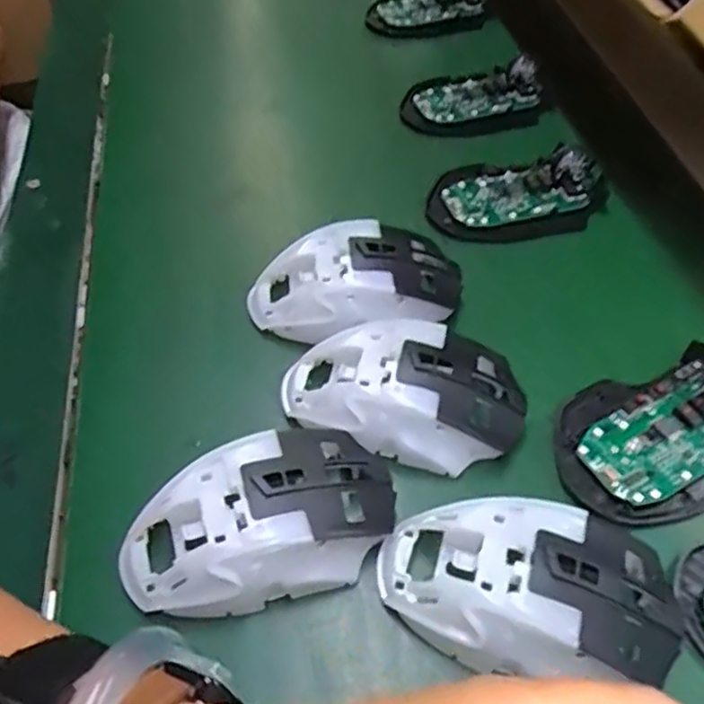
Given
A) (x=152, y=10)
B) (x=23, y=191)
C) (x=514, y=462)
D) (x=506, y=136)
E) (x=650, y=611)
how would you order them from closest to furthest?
(x=650, y=611) < (x=514, y=462) < (x=23, y=191) < (x=506, y=136) < (x=152, y=10)

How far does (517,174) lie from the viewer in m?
0.437

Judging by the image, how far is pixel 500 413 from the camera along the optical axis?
315 millimetres

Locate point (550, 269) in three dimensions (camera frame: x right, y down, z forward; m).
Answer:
(0.118, -0.049, 0.402)

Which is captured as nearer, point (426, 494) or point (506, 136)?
point (426, 494)

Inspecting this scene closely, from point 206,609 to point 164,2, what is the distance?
21.32 inches

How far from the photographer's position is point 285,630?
0.283 m

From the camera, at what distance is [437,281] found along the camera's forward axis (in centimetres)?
36.7

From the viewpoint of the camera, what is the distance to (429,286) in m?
0.363

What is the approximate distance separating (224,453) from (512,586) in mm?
125

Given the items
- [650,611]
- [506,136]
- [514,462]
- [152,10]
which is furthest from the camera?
[152,10]

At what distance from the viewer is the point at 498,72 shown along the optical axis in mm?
506

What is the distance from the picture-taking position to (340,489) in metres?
0.280

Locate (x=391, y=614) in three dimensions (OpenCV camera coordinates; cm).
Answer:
(1.6, 10.5, 27.1)

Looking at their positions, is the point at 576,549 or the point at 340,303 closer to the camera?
the point at 576,549

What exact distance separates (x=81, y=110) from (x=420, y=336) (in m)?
0.334

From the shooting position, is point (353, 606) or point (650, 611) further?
point (353, 606)

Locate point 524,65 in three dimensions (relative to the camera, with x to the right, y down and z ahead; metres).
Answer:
(0.127, -0.210, 0.496)

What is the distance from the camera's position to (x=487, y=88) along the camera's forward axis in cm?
49.8

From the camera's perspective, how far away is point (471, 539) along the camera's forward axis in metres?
0.264

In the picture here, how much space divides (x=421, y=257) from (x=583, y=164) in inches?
5.64

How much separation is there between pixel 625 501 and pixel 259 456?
0.162 metres

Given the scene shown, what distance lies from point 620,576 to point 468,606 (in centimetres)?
6.0
